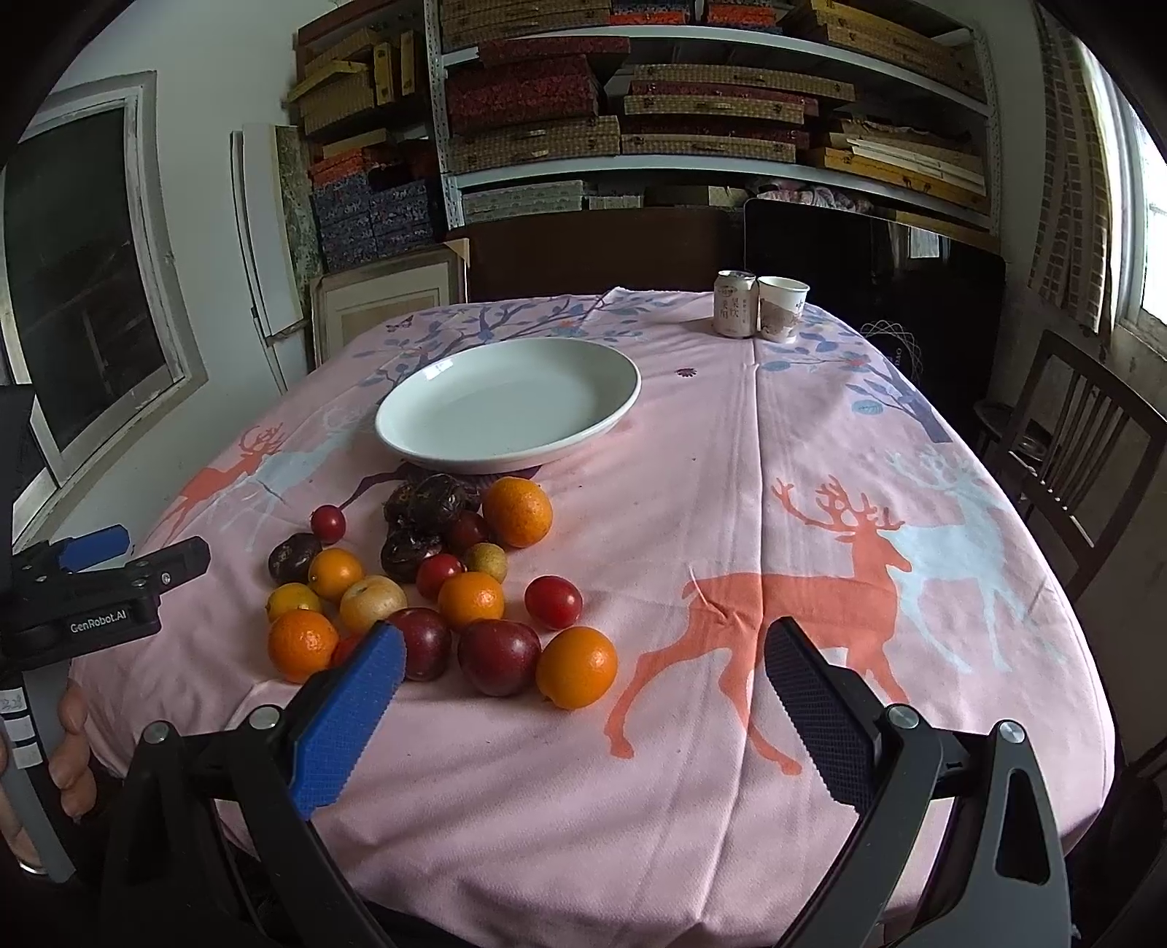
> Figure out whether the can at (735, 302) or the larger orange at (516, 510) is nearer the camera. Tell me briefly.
The larger orange is nearer.
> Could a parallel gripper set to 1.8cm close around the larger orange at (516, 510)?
No.
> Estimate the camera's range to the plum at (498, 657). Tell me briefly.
Around 20cm.
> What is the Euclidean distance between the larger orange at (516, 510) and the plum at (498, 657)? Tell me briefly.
I get 10cm.
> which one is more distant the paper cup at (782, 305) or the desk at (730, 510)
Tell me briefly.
The more distant is the paper cup.
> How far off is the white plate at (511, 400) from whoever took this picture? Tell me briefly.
The camera is 45cm from the white plate at (511, 400).
